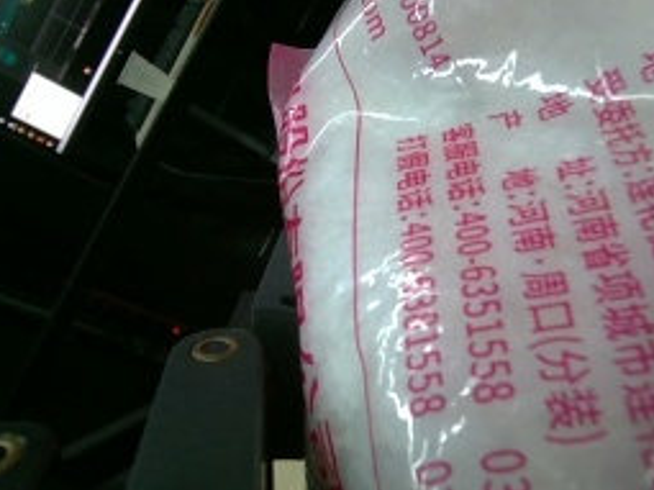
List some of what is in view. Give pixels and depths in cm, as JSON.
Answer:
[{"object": "lit monitor", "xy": [29, 39], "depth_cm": 156.8}, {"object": "bag", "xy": [632, 252], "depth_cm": 6.0}]

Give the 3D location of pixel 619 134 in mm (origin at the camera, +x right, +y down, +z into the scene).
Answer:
(38, -14, 69)

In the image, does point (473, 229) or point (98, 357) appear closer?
point (473, 229)

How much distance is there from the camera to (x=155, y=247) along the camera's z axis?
5.849ft

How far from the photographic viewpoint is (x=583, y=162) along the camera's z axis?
69 mm

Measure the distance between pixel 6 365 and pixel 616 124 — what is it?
1879mm

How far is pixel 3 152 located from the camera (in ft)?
6.03

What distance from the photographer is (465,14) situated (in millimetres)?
82

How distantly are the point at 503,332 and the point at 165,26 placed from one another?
68.58 inches

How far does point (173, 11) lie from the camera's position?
161.7 cm

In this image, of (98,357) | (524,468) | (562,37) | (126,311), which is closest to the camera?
(524,468)

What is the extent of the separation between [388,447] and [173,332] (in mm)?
1950

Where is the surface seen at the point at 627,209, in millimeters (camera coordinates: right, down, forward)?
(36, -4, 63)

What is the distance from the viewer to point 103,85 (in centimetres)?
164.1

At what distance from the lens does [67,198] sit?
1910 millimetres

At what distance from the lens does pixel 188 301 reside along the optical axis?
6.153 ft

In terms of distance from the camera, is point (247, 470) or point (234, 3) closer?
point (247, 470)

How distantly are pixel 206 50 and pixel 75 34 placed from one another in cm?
64.6
